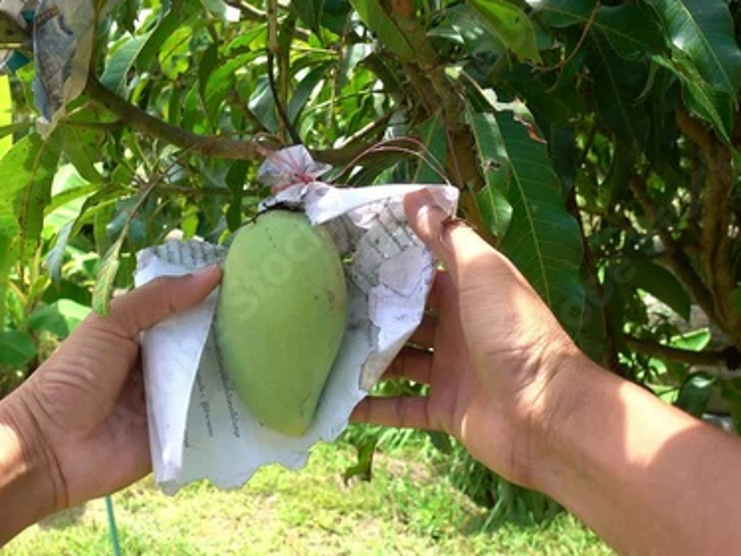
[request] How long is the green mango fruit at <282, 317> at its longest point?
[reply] Looks like 124 millimeters.
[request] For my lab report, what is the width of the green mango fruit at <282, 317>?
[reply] It's about 73 millimeters across.
